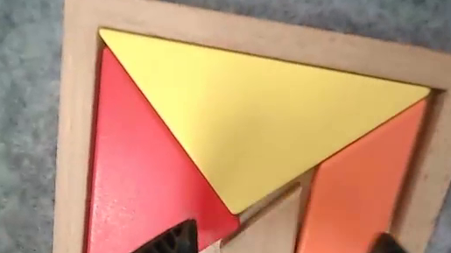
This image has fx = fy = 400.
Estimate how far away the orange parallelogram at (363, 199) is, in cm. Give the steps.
True size ≈ 2.6 cm
Edges: (312, 183), (393, 209)
Size in pixels = √((393 - 312)² + (209 - 183)²) = 85 px
Distance = focal length × true size / size in pixels = 400 × 2.6 / 85 = 12.2 cm
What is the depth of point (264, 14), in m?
0.12
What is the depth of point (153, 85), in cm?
12.0
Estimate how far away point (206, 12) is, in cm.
11.3
